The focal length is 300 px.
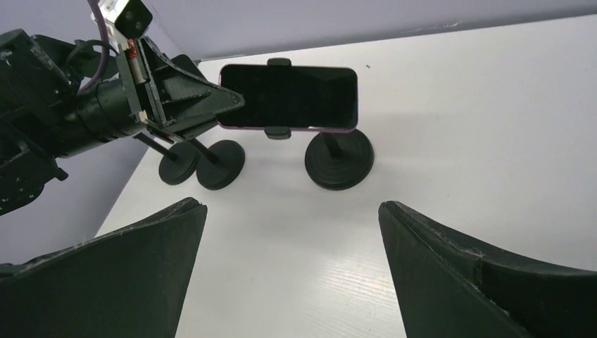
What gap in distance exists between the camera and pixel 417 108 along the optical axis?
0.491m

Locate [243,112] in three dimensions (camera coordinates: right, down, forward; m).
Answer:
(-0.054, -0.057, 0.314)

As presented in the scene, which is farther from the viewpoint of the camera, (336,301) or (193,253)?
(336,301)

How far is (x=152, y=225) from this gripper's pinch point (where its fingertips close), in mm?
66

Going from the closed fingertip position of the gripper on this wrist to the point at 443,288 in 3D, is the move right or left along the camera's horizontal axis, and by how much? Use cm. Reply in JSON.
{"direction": "right", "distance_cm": 4.5}

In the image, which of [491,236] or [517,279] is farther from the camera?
[491,236]

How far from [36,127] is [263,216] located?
0.324m

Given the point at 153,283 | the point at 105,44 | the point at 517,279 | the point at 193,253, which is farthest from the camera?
the point at 105,44

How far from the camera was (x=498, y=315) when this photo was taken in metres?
0.064

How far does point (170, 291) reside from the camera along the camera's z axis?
0.110m

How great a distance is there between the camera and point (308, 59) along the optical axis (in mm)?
677

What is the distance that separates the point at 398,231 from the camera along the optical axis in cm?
12.3

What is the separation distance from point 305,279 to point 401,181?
0.650ft

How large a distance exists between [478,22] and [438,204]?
13.78 inches

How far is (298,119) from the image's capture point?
312mm

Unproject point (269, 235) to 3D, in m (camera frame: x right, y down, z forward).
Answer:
(-0.042, 0.110, 0.494)

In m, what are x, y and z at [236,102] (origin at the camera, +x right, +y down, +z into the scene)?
(-0.059, -0.065, 0.303)

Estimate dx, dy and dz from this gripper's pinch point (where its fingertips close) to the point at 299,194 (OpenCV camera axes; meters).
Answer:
(0.008, 0.027, 0.359)

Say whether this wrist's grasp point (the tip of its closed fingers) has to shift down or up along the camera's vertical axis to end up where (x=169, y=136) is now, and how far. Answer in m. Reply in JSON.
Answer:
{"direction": "up", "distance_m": 0.050}

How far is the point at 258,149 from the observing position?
0.604m

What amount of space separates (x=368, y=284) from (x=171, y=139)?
299 millimetres

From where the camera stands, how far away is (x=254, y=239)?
1.648ft

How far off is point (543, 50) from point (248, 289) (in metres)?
0.570

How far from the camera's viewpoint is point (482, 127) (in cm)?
42.8

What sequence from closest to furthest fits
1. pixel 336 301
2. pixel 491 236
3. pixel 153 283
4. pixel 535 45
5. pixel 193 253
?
1. pixel 153 283
2. pixel 193 253
3. pixel 491 236
4. pixel 336 301
5. pixel 535 45

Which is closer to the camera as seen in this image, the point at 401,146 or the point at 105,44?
the point at 105,44

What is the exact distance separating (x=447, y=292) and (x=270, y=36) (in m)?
0.745
